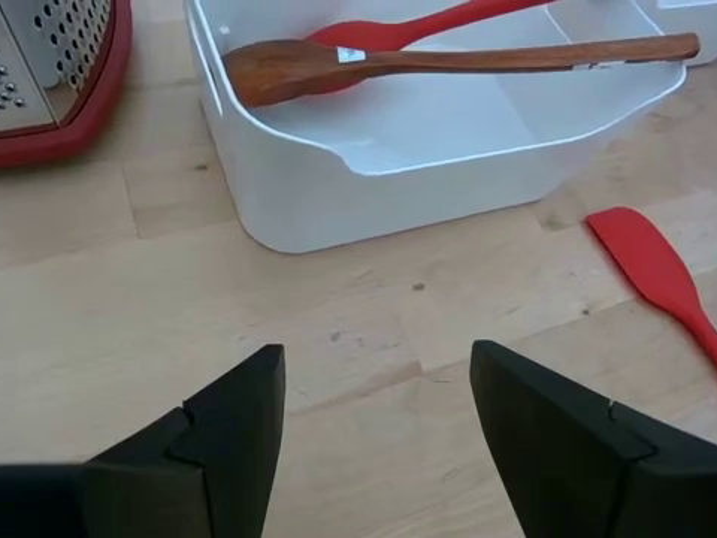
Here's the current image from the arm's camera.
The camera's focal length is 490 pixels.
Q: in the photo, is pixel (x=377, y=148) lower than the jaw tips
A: nope
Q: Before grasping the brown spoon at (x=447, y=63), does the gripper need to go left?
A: nope
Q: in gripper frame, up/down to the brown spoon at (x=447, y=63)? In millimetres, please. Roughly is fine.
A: up: 70
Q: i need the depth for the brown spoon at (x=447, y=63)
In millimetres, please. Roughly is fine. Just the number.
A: 222
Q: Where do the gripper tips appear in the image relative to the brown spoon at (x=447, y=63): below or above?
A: below
